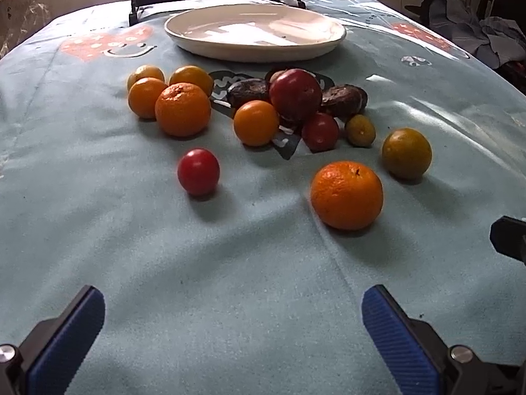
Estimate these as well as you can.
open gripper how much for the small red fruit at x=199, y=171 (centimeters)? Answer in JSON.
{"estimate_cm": 2.7}
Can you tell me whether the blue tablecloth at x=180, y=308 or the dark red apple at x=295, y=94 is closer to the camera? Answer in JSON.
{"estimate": "blue tablecloth"}
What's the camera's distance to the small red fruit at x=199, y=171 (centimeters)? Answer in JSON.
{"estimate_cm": 19.5}
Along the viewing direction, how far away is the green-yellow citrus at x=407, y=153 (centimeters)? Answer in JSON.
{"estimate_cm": 19.8}
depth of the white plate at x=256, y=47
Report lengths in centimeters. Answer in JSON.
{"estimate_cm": 31.0}
